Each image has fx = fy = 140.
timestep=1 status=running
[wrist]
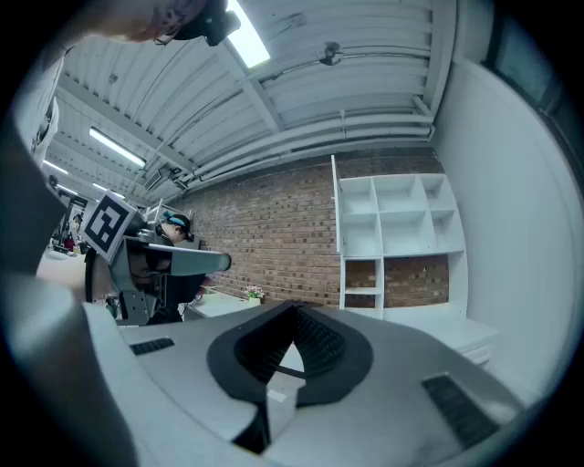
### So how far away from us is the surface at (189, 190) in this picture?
2.68 m

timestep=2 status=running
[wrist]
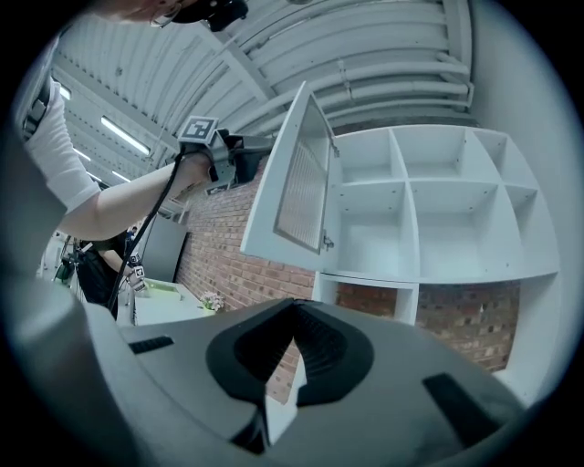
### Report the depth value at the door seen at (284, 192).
0.26 m

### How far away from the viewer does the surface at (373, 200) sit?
0.52 m

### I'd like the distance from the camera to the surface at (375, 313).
0.53 m

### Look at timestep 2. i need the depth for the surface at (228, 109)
1.31 m

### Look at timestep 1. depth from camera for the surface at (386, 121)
0.97 m

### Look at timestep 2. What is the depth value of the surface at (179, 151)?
0.21 m

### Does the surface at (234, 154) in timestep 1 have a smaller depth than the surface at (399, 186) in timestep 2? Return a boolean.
False

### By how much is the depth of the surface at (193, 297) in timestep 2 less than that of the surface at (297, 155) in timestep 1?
0.53 m

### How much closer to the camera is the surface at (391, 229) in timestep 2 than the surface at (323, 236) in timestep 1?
0.81 m

